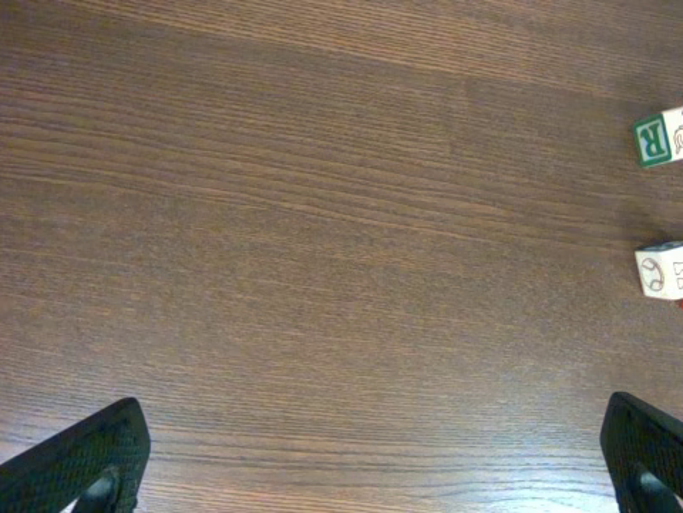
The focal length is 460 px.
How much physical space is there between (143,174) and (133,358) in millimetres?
113

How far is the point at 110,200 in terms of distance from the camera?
0.295 m

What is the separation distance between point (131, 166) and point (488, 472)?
11.73 inches

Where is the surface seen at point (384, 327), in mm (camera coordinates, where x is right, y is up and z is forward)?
(28, -45, 293)

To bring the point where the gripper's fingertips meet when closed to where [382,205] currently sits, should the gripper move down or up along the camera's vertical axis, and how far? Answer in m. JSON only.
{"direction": "up", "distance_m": 0.066}

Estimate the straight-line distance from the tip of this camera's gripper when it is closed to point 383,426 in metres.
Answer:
0.212

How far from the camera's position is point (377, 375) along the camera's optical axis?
29.3 cm

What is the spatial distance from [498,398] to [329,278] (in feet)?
0.441

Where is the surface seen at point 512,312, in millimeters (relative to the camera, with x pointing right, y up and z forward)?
(112, -37, 292)

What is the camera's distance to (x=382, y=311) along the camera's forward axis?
29.3cm

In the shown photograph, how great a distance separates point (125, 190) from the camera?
29.5 centimetres

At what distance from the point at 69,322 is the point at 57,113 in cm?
12.8

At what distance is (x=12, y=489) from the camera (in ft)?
0.212

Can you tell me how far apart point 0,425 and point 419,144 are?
309 millimetres

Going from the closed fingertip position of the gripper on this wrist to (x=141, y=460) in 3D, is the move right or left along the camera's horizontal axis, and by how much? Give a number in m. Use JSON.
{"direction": "left", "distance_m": 0.047}

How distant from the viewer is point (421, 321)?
293 mm

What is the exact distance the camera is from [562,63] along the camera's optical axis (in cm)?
29.3

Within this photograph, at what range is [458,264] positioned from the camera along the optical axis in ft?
0.960

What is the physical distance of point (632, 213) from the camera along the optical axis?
0.957 ft

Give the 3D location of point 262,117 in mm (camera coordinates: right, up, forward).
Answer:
(-49, 87, 294)

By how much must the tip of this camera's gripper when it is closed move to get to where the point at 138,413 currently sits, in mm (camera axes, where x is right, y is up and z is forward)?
(-47, 2, 0)

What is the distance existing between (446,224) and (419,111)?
0.074 m
